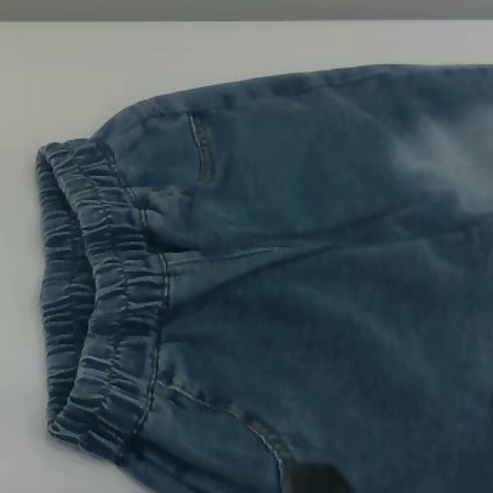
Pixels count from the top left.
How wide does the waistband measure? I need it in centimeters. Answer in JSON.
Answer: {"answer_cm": 7.4}
